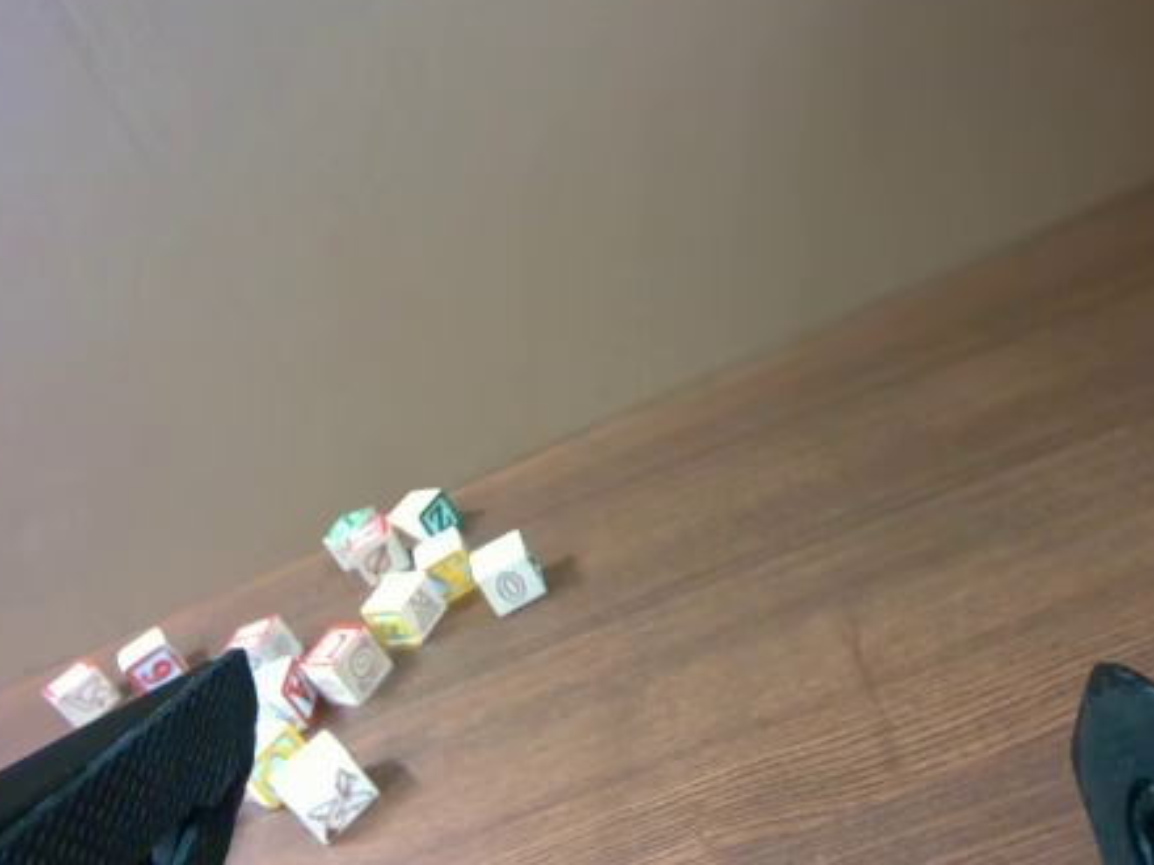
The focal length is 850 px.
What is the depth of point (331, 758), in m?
0.37
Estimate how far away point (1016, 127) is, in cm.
59.1
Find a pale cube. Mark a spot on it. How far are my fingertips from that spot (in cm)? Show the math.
Where the fingertips would meet: pixel (664, 703), depth ≈ 9.5 cm
Pale cube: pixel (344, 667), depth ≈ 44.6 cm
Ahead = object depth − fingertip depth = 44.6 − 9.5 = 35.1 cm
Right of the fingertips ≈ -16.9 cm
Down from the fingertips ≈ 11.1 cm
Straight-line distance = √(ahead² + right² + down²) = √(35.1² + (-16.9)² + 11.1²) = 40.5 cm
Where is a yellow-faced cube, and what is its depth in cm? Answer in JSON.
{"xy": [444, 554], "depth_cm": 49.6}
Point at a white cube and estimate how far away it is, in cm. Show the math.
Pixel: (507, 572)
Opposite edges: (489, 543), (526, 603)
Apparent span = √((526 − 489)² + (603 − 543)²) = 70 px
Real span ≈ 3.9 cm
Distance = focal length × real span / apparent span = 850 × 3.9 / 70 = 47.4 cm
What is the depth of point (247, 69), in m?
0.53
